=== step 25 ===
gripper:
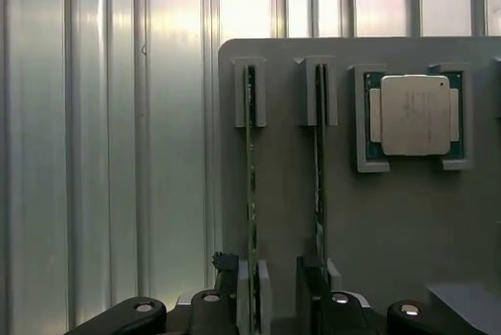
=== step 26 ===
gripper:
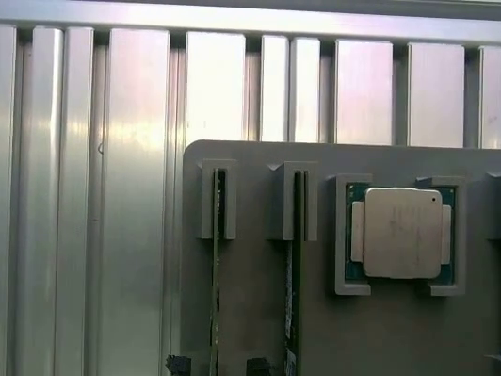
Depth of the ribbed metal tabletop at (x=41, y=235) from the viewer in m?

Relative to the camera, the ribbed metal tabletop at (x=41, y=235) sits at a depth of 0.191 m.

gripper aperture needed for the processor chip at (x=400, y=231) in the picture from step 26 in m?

Width-wise, the processor chip at (x=400, y=231) in the picture from step 26 comes in at 0.052 m.

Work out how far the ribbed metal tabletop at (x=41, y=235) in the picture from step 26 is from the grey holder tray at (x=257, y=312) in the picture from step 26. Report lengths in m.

The distance from the ribbed metal tabletop at (x=41, y=235) in the picture from step 26 to the grey holder tray at (x=257, y=312) in the picture from step 26 is 0.117 m.

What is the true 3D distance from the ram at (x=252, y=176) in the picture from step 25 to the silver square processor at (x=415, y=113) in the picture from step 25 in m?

The Euclidean distance from the ram at (x=252, y=176) in the picture from step 25 to the silver square processor at (x=415, y=113) in the picture from step 25 measures 0.093 m.

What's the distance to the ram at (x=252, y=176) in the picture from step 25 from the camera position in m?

The photo places the ram at (x=252, y=176) in the picture from step 25 at a depth of 0.201 m.

